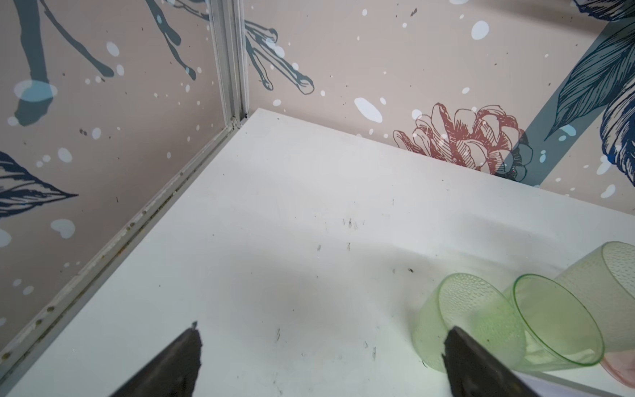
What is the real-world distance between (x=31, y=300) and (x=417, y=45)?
0.585 metres

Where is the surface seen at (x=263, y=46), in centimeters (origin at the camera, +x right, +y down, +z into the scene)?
(-10.0, -26.2, 45.4)

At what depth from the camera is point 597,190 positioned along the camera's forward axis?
0.460 meters

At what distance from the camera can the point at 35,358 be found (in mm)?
213

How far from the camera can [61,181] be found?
0.858ft

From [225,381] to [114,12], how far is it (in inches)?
14.49

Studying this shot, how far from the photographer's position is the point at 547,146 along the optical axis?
43.8 centimetres

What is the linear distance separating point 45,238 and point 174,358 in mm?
300

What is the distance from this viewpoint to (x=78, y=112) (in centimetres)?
25.9

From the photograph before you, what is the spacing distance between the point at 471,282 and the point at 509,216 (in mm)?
247

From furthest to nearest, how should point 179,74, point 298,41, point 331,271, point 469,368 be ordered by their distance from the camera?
point 298,41, point 179,74, point 331,271, point 469,368

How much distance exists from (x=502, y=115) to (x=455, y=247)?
0.829ft

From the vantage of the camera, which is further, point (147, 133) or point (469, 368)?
point (147, 133)

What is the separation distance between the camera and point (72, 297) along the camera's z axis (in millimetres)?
288

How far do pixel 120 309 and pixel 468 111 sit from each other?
561mm

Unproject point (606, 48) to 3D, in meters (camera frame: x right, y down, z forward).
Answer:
(0.413, -0.200, 0.341)

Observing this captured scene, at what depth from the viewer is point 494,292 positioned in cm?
22.5

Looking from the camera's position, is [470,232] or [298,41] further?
[298,41]

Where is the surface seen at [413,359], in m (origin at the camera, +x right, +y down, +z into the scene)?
(0.098, 0.153, 0.247)

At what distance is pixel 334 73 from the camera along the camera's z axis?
45.3cm

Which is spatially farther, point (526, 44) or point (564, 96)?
point (564, 96)

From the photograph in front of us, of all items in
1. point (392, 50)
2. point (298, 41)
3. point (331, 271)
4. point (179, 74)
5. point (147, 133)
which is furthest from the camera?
point (298, 41)

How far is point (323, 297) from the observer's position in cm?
27.6
